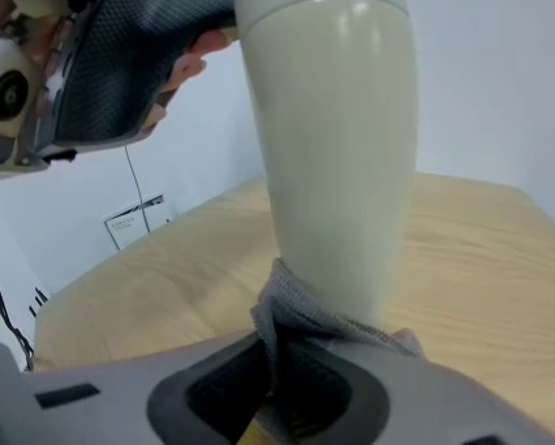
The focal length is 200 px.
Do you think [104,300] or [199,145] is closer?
[104,300]

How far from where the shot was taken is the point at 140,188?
0.776m

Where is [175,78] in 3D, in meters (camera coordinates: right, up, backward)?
(-0.049, 0.071, -0.078)

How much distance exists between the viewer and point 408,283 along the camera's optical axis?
0.132 metres

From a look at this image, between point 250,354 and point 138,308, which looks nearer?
point 250,354

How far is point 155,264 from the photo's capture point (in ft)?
0.683

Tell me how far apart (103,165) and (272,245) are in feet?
2.817

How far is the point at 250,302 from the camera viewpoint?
0.469ft

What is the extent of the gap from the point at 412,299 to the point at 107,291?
298 millimetres

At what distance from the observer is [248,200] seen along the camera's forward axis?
1.139ft

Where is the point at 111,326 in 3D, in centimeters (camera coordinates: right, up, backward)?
(-14.9, -9.2, -13.0)

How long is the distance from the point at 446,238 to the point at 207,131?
730 millimetres

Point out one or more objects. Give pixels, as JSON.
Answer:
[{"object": "grey cloth", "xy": [304, 315]}, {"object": "cream drink container", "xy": [330, 127]}]

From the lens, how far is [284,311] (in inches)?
3.67

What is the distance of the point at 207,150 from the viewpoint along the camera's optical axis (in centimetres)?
69.5

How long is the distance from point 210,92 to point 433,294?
29.13 inches

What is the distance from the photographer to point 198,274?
0.181 m

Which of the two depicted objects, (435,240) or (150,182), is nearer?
(435,240)
